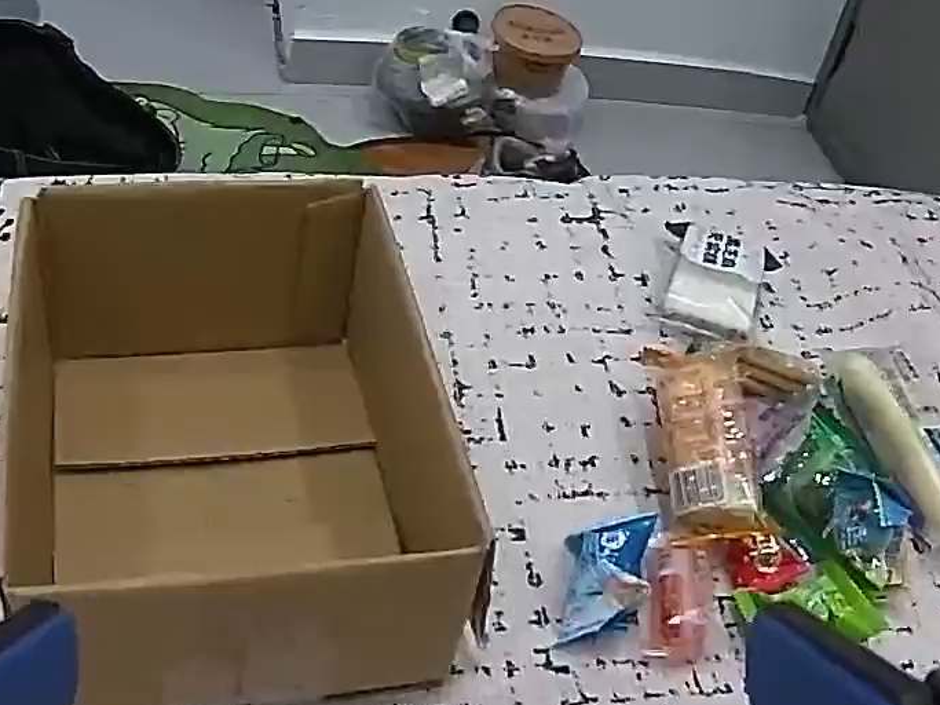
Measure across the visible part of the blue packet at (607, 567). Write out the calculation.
Real span ≈ 5.0 cm
Edge pixels: (602, 636), (612, 519)
Apparent span = sqrt((612 - 602)^2 + (636 - 519)^2) = 117 px
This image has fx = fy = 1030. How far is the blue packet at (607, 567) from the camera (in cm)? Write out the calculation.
Distance from the camera = focal length * real span / apparent span = 1030 * 5.0 / 117 = 44.0 cm
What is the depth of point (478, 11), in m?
1.557
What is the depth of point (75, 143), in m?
1.140
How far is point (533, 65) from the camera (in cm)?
143.0
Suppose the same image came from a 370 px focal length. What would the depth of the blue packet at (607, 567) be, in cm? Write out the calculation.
Distance from the camera = focal length * real span / apparent span = 370 * 5.0 / 117 = 15.8 cm
